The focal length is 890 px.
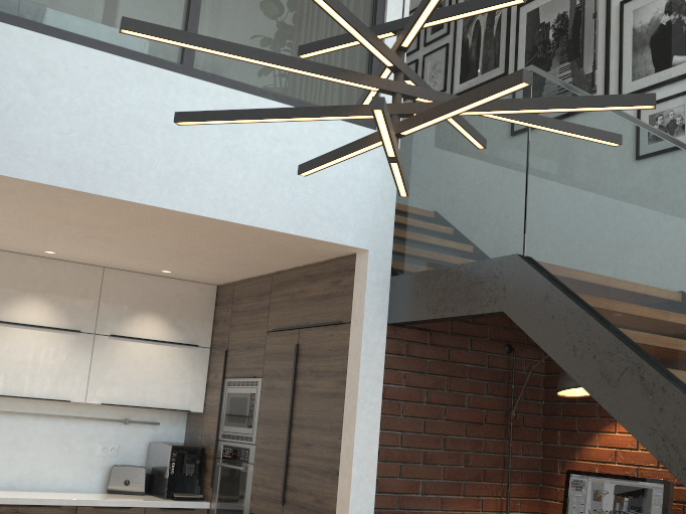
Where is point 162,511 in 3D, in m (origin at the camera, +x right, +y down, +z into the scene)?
(-1.21, 1.71, 6.04)

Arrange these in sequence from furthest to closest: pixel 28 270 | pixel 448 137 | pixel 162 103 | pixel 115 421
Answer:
pixel 115 421 → pixel 28 270 → pixel 448 137 → pixel 162 103

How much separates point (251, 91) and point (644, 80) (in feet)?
7.61

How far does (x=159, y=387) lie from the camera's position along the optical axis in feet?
21.0

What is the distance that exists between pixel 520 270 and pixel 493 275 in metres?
0.19

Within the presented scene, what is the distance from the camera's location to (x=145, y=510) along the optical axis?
19.6ft

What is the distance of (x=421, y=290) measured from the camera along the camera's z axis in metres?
4.75

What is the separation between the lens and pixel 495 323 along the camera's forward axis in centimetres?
540

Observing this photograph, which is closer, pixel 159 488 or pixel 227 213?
pixel 227 213

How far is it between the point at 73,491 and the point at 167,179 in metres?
2.93

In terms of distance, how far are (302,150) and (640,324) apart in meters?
2.10

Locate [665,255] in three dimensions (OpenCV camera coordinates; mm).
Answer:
(1264, -4, 3468)

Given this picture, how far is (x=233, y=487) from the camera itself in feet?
23.4

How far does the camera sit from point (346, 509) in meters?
4.74

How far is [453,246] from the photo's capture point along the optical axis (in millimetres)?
4655

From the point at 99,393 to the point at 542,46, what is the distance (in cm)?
386

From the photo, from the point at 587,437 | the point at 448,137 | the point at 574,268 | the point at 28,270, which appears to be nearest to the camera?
the point at 574,268

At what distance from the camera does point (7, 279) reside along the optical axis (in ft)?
19.5

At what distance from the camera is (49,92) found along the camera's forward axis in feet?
13.6

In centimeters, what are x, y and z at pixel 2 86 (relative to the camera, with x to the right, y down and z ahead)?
(-153, -77, 405)

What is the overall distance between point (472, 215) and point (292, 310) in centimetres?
156

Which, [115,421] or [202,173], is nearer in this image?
[202,173]
